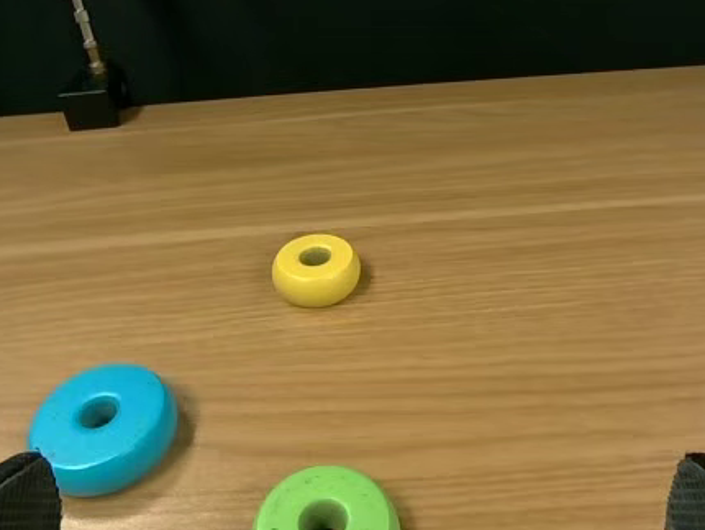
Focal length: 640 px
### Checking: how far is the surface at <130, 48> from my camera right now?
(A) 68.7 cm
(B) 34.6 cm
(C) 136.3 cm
(A)

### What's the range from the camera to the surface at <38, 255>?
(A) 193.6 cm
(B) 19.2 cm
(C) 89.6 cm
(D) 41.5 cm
(D)

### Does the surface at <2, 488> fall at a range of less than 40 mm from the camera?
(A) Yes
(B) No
(B)

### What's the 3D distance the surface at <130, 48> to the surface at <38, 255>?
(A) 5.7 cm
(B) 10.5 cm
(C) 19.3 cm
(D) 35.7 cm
(D)

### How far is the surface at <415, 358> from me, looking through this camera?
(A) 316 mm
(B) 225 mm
(A)

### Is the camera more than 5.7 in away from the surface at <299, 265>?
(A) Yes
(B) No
(A)

